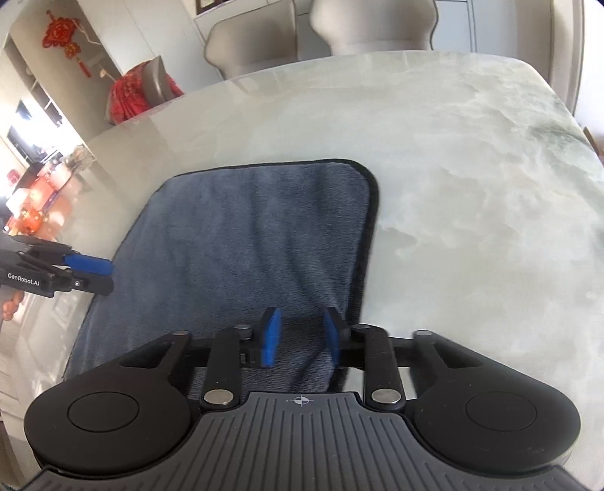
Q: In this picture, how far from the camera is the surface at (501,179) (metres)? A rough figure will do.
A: About 0.19 metres from the camera.
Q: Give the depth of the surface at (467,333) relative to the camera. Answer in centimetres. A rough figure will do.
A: Somewhere near 14 centimetres.
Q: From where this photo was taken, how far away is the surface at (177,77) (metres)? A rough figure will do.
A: Looks like 1.36 metres.
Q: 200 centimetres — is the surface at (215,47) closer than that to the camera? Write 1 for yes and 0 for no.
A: 1
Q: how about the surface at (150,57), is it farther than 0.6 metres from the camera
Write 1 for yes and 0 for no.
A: 1
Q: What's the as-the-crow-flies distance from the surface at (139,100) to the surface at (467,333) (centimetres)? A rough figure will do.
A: roughly 147 centimetres
